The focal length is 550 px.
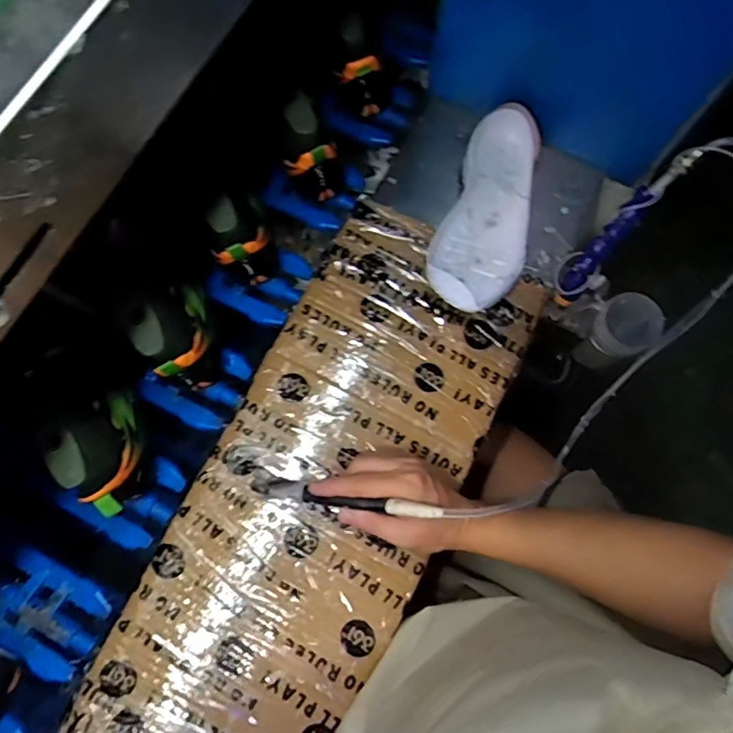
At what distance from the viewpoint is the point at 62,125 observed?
0.26m

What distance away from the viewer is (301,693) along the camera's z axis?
19.74 inches

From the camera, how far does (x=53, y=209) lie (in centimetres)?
27.4

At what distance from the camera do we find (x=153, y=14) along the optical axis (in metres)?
0.27

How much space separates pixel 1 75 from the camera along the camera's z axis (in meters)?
0.23

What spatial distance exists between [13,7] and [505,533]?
48.4 centimetres

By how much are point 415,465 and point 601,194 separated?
1.490 feet

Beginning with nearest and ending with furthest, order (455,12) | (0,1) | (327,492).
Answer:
(0,1), (327,492), (455,12)

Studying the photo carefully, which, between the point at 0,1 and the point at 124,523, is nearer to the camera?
the point at 0,1

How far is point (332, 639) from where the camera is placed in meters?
0.52

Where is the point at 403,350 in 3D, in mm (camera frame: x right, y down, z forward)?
(40, -17, 592)

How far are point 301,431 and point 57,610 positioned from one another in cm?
30.4

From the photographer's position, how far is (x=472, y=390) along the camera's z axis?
0.58 metres

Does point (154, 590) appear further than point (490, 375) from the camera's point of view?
No

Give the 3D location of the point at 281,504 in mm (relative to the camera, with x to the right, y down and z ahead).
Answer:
(-84, 137, 543)

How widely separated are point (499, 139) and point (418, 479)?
1.363 feet

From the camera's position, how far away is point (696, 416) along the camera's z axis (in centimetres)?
140.0

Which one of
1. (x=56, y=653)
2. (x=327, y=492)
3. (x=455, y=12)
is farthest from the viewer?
(x=455, y=12)

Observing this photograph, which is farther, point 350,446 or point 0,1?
point 350,446

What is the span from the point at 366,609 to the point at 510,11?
0.79m

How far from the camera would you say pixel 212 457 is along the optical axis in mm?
551

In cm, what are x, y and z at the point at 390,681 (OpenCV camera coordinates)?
(2.1, 27.6, 48.1)

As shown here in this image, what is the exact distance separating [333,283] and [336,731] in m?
0.44
